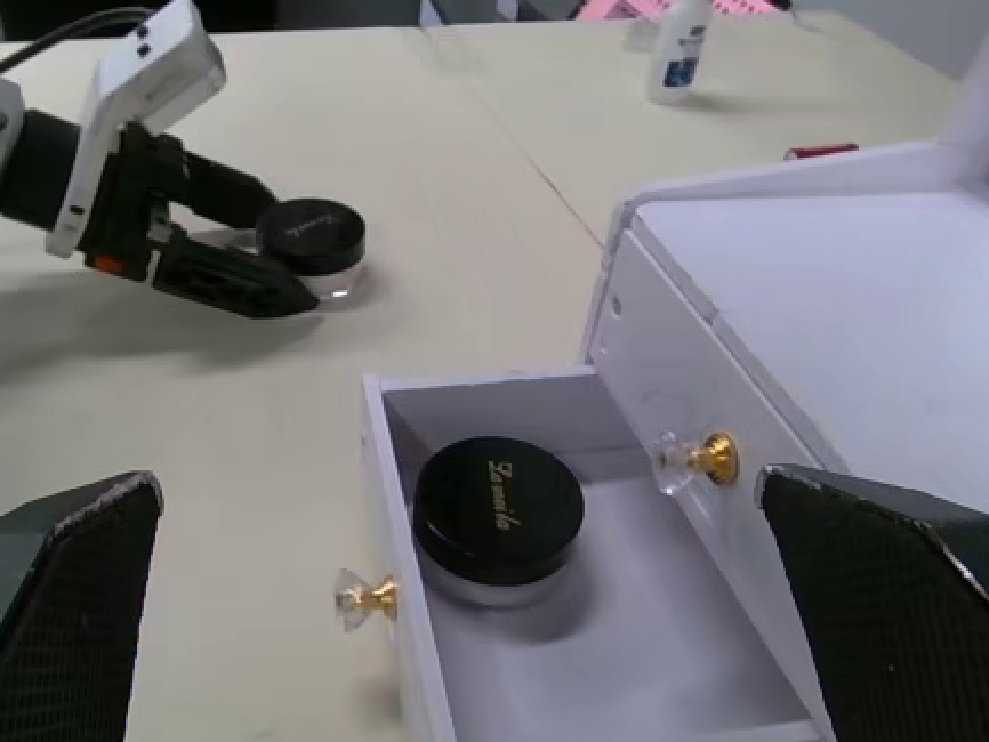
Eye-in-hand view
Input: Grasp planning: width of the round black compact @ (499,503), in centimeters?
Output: 5.0 cm
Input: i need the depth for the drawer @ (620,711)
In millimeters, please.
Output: 268 mm
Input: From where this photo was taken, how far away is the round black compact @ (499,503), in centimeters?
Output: 27.8 cm
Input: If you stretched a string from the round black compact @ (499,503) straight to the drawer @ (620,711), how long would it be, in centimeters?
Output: 7.1 cm
